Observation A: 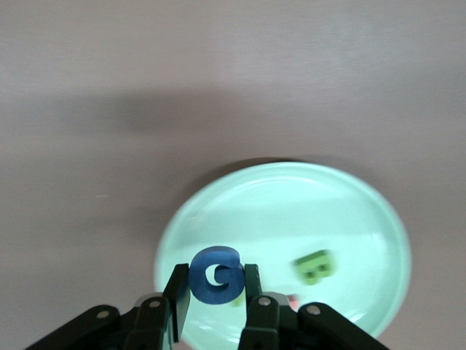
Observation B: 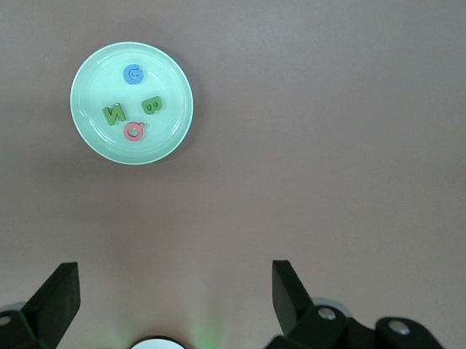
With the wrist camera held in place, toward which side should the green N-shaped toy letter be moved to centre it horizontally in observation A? left
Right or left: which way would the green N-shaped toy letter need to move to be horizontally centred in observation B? right
